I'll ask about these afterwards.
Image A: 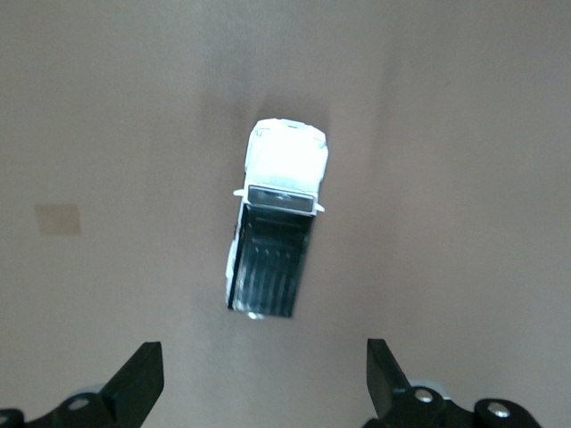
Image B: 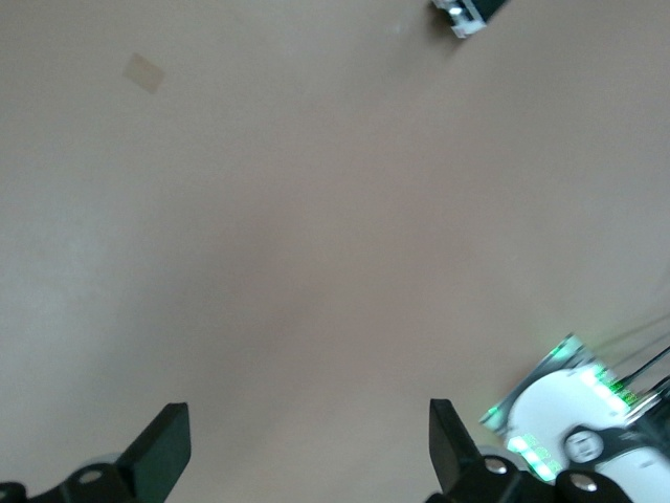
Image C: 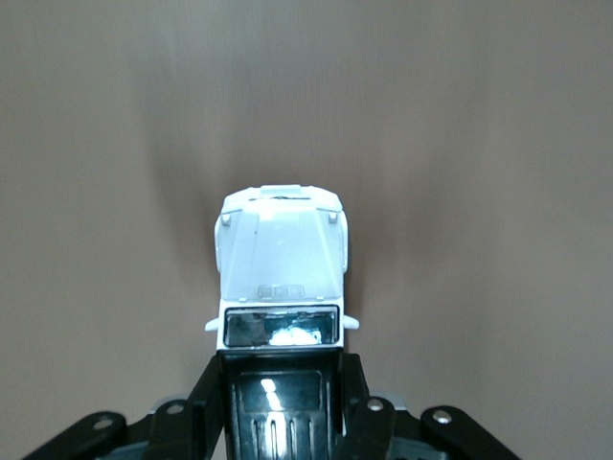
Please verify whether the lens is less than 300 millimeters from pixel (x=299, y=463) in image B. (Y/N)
N
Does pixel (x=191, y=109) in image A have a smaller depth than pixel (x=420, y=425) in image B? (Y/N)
Y
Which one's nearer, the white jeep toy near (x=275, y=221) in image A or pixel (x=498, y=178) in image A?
the white jeep toy near (x=275, y=221) in image A
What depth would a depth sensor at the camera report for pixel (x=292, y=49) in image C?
151 millimeters
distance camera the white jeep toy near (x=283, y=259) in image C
141 millimeters
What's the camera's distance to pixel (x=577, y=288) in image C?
181 millimeters
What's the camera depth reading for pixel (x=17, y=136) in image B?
364 millimeters
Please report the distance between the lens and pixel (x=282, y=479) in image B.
590 millimeters
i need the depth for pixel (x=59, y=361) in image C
180 millimeters
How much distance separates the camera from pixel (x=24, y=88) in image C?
151 millimeters
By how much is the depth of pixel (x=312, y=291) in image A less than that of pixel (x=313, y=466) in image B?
320 millimeters
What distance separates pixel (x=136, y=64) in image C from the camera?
151 millimeters
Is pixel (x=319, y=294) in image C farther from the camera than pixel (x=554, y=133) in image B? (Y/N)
N
